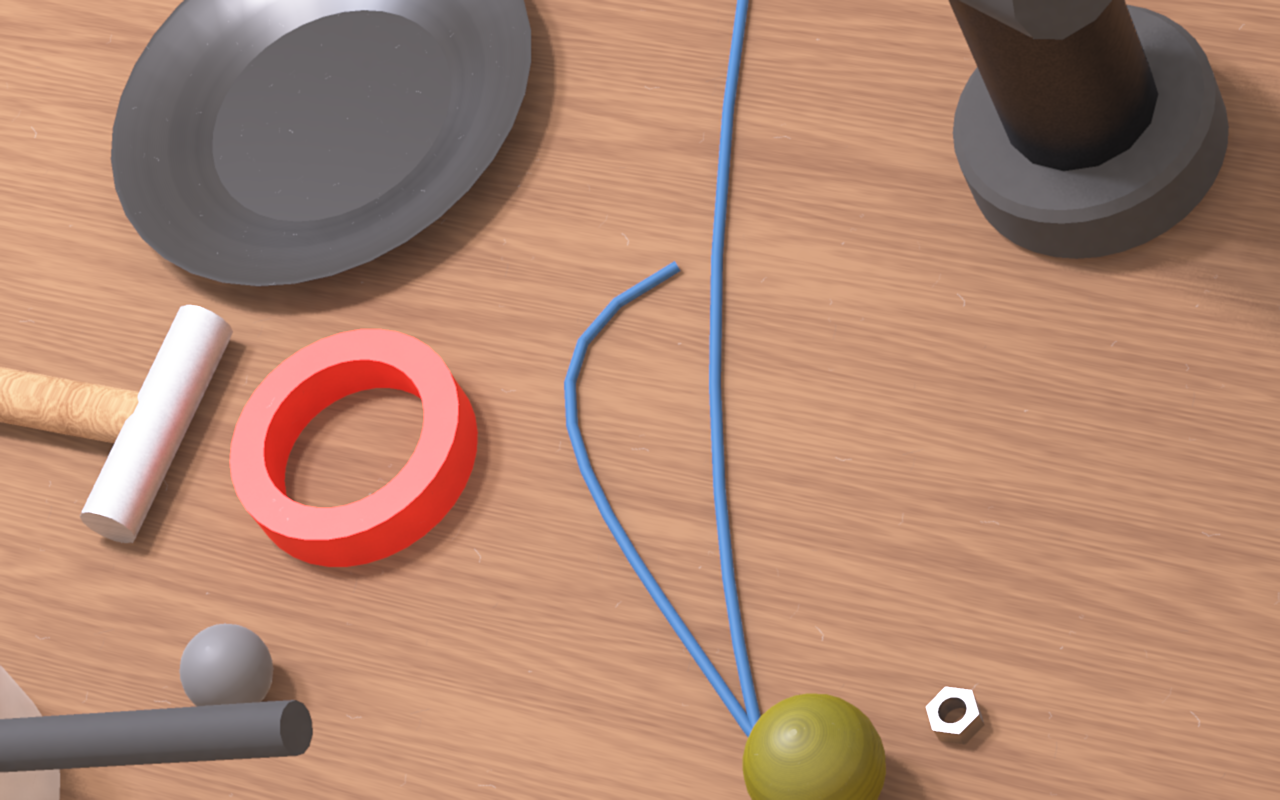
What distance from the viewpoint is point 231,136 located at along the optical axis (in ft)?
6.254

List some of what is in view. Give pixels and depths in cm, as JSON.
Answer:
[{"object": "hammer", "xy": [126, 418], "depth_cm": 180.8}]

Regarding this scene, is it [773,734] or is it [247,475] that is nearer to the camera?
[773,734]

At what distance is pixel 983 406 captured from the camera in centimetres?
169.0

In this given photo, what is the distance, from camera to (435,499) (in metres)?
1.742

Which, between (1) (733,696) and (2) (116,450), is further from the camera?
(2) (116,450)

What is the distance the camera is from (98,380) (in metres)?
1.858

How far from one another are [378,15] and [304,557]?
0.298 metres

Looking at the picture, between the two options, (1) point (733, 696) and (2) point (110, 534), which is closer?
(1) point (733, 696)

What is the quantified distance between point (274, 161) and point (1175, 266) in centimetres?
44.5

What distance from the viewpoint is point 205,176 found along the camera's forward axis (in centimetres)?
189.5

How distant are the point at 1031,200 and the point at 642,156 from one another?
0.209m

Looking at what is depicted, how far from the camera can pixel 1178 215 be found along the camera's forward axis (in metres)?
1.699

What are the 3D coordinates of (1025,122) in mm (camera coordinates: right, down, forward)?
(160, -116, 1676)

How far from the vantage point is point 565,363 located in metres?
1.775

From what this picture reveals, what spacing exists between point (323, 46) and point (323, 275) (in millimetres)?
148

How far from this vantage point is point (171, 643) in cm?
176.4

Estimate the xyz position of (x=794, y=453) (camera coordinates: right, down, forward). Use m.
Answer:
(0.066, 0.023, 1.709)
